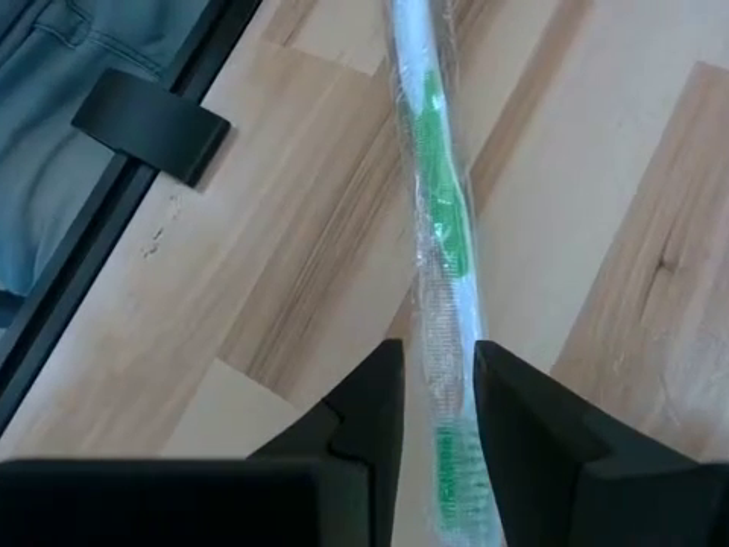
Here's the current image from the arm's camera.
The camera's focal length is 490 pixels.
Please report the distance between the lens and the point at (x=35, y=448). No need to be exact.
Answer: roughly 161mm
Give me the range from the camera to the point at (x=104, y=259). No need to be exact.
Answer: roughly 171mm
Which is nearest the camera out of the point at (x=134, y=318) and the point at (x=717, y=256)?
Answer: the point at (x=717, y=256)
What's the depth to the point at (x=486, y=29)? No need to be exact.
Answer: roughly 152mm
